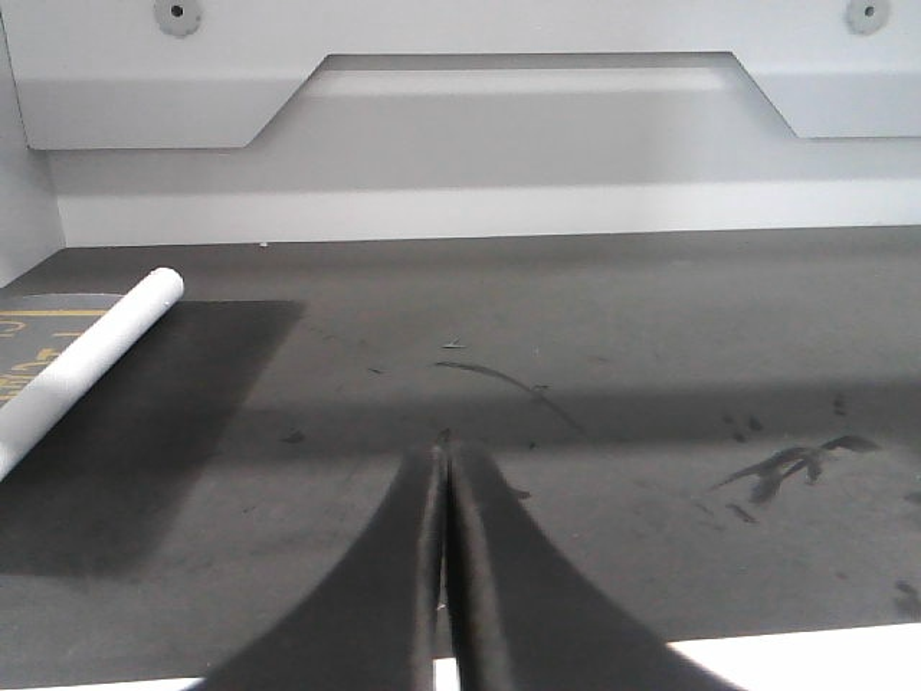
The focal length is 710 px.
**Question:** To grab the white tube at (36, 409), do I steer left or right?
**Answer:** left

**Question:** Still short of the white tube at (36, 409) after the jaws advance 780 mm straight ahead? Return a boolean.
**Answer:** false

